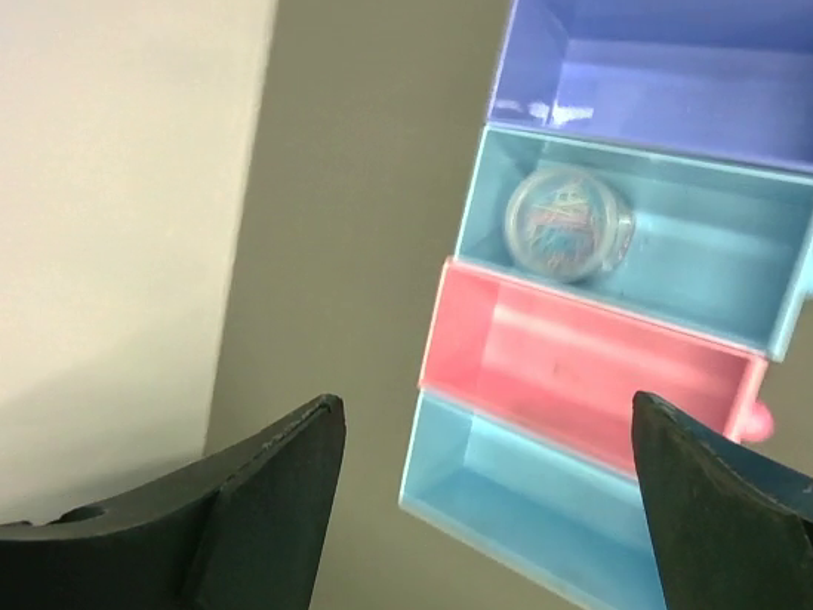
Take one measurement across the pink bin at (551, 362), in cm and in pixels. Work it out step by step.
True span ≈ 17.9 cm
Edge pixels: (431, 330), (766, 437)
Apparent span = sqrt((766 - 431)^2 + (437 - 330)^2) = 352 px
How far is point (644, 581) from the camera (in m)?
0.320
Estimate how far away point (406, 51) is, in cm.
40.6
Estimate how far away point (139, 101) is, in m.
0.409
